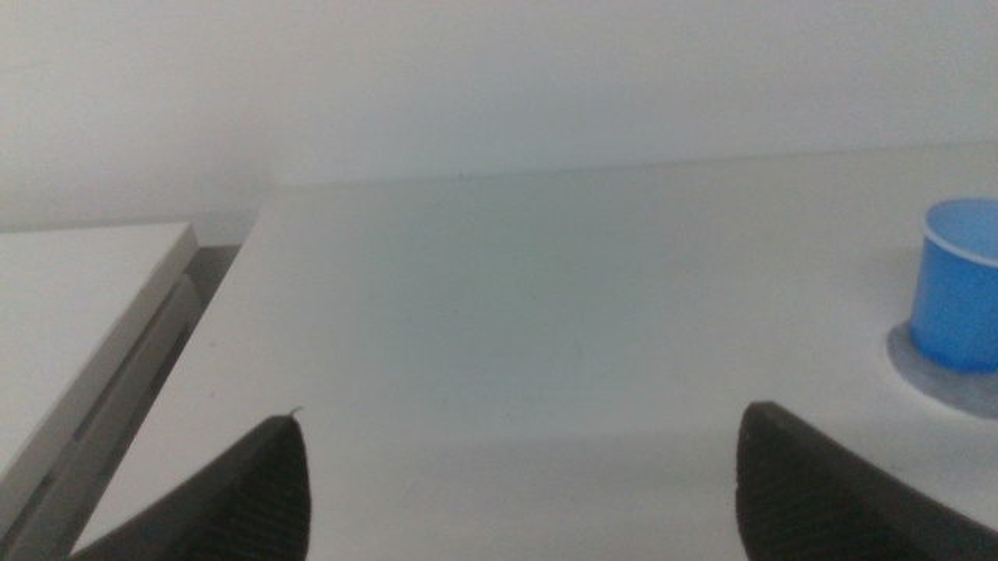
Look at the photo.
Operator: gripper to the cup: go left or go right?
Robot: right
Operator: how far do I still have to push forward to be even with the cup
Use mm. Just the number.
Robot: 222
